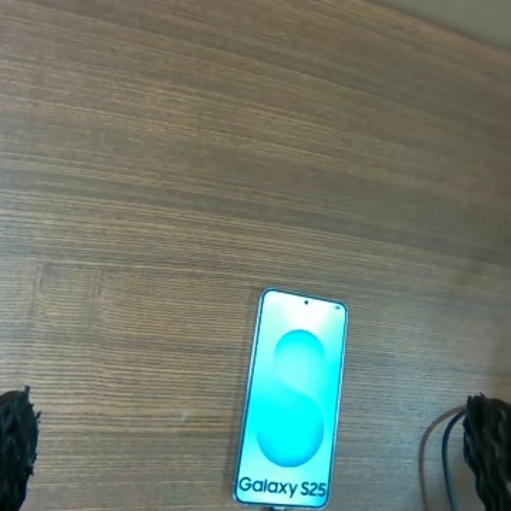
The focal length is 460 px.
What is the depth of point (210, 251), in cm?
33.8
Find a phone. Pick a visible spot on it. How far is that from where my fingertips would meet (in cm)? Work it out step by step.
Where the fingertips would meet: pixel (254, 419), depth ~ 9.5 cm
Phone: pixel (284, 466), depth ~ 31.5 cm
Forward = object depth - fingertip depth = 31.5 - 9.5 = 22.0 cm
Right of the fingertips ~ 1.8 cm
Down from the fingertips ~ 11.0 cm
Straight-line distance = sqrt(forward**2 + right**2 + down**2) = sqrt(22.0**2 + 1.8**2 + 11.0**2) = 24.7 cm
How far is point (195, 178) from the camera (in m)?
0.346
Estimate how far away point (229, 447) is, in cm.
31.4
